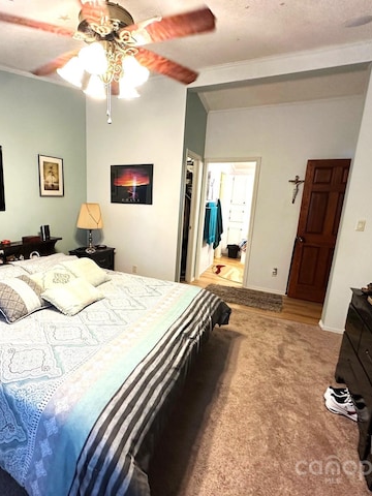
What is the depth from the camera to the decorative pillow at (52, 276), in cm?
216.0
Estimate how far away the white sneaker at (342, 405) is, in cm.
185.7
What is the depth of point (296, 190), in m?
3.826
